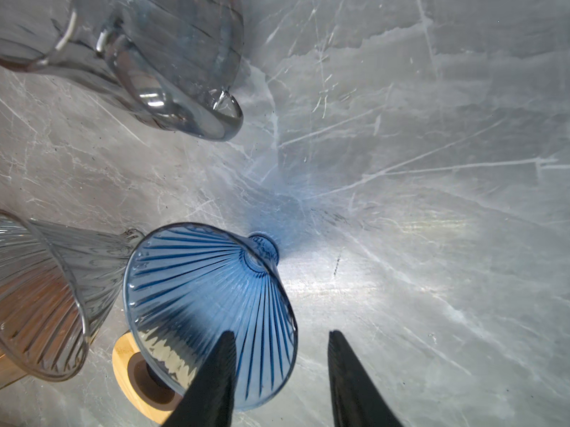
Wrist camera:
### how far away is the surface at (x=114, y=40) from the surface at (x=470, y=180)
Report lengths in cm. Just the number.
18.7

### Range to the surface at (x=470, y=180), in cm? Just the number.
14.0

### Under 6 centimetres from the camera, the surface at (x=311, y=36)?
no

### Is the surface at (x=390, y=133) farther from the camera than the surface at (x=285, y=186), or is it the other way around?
surface at (x=285, y=186)

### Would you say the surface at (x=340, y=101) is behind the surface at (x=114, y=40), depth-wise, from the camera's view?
yes

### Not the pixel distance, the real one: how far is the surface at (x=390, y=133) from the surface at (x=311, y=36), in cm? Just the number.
7.4

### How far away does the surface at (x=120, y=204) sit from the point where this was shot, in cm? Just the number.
22.0

